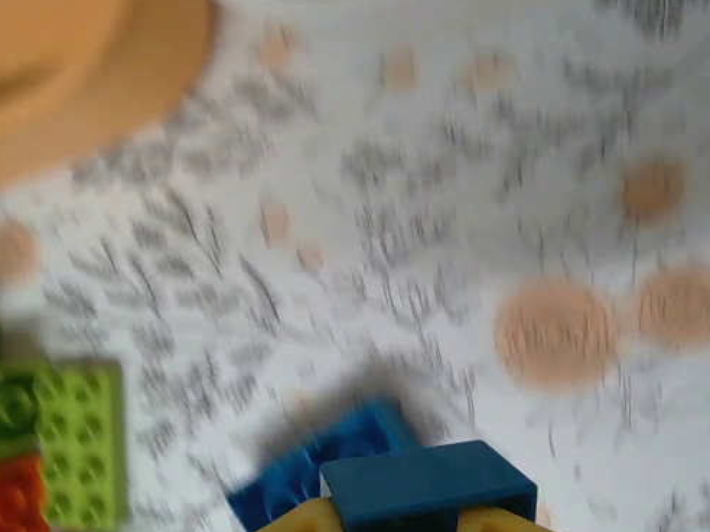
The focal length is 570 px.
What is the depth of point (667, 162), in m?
0.18
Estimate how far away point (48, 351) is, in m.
0.23
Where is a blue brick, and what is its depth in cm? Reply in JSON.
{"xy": [375, 427], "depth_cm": 18.2}
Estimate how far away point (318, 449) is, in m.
0.19
